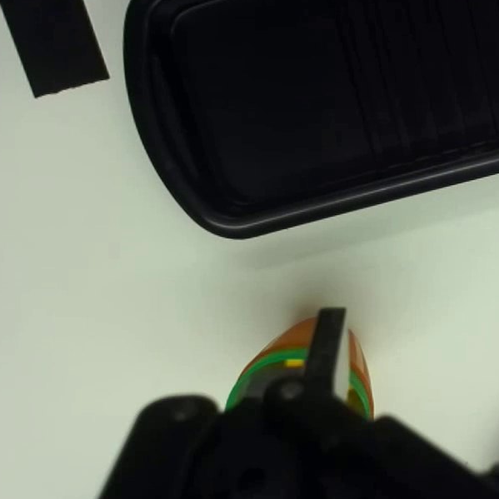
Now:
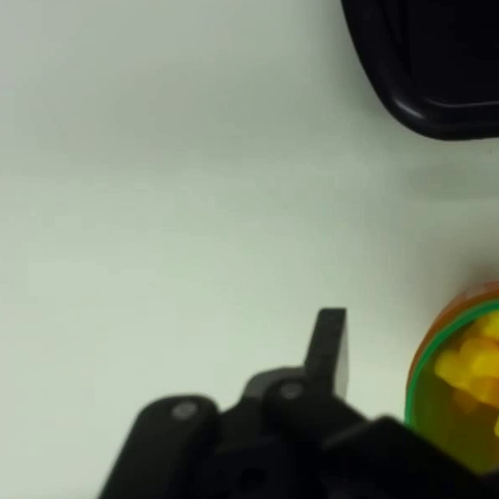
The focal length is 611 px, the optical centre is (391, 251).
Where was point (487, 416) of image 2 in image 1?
hidden
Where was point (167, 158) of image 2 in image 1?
[68, 275]
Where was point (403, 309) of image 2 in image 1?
[257, 346]
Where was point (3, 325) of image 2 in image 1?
out of view
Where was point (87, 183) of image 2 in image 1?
[17, 302]
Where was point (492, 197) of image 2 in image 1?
[298, 260]
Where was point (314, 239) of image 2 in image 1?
[184, 311]
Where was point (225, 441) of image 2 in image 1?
on the gripper
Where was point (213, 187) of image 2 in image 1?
[105, 289]
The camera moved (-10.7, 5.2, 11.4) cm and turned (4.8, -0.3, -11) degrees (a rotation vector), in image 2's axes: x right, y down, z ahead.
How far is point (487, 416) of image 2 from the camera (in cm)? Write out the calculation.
In image 1: hidden, so can't triangulate
Depth ≈ 23.1 cm
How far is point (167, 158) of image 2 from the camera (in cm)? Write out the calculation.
In image 1: (68, 275)
Lens distortion: small
Corrected for the turn = (68, 275) rotated by (-4.8, 0.3, 11) degrees = (68, 264)
Parallax in y = 264 - 158 = 106 px
Pixels from centre = 264 - 251 = 13 px
Depth = (focal length × move down - pixels from centre × move ahead) / parallax = (611 × 5.2 - 13 × 11.4) / 106 = (3177.2 - 148.2) / 106 = 3029 / 106 = 28.6 cm
